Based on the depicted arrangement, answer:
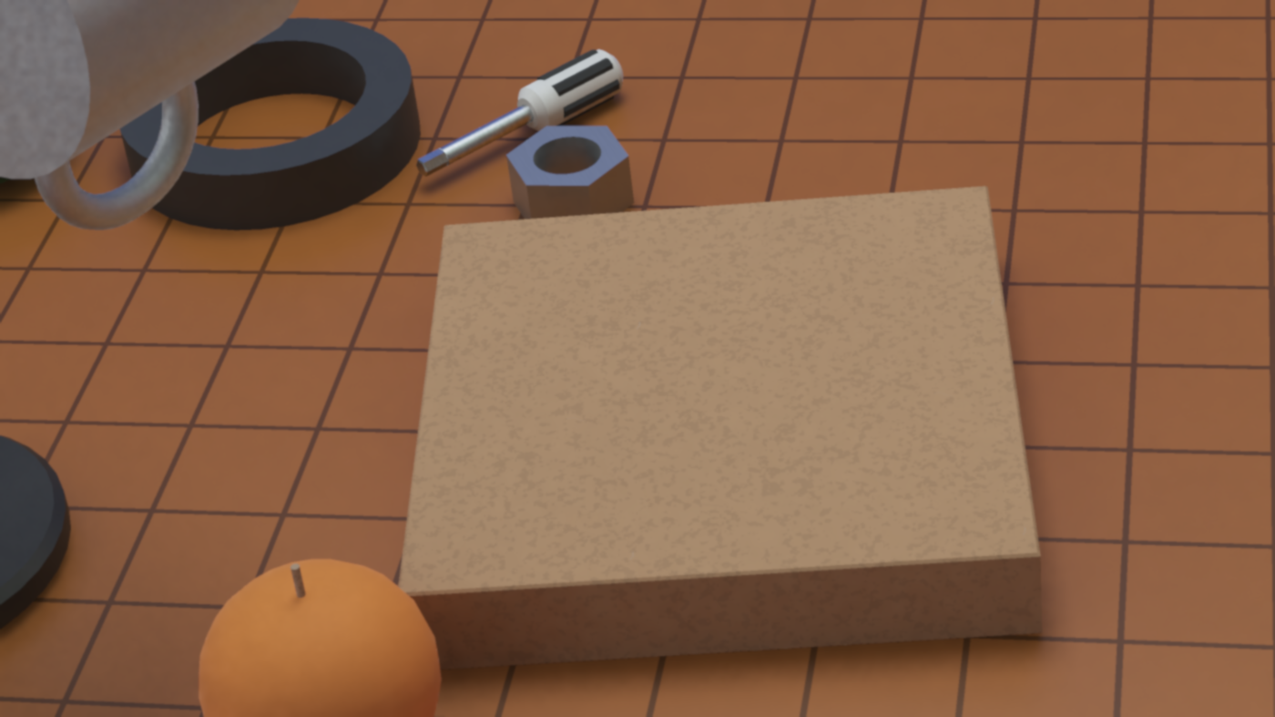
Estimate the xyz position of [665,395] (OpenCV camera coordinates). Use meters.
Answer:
(0.009, 0.011, 0.889)

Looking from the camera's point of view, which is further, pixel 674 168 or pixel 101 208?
pixel 674 168

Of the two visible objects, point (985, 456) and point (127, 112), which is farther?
point (985, 456)

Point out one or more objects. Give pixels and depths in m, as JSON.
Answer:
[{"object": "box", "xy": [721, 434], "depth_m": 0.870}, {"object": "screwdriver", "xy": [541, 106], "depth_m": 1.063}]

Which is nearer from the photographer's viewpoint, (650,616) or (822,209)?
(650,616)

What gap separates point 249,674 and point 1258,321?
36.2 centimetres

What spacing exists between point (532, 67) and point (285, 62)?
0.10m

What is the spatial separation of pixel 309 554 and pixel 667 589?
13.0 cm

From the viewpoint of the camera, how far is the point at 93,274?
1.03 m

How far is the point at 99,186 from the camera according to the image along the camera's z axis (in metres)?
1.08

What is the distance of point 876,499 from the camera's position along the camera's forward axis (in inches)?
33.03

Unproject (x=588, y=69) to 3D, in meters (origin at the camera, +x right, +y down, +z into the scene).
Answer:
(-0.018, -0.108, 1.073)

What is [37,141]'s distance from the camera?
0.73 meters

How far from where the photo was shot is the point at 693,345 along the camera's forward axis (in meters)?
0.91

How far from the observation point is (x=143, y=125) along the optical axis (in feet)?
3.48

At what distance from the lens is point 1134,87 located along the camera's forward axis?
1.06 metres

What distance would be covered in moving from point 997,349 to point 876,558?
0.10 meters

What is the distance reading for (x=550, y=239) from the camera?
3.160 ft
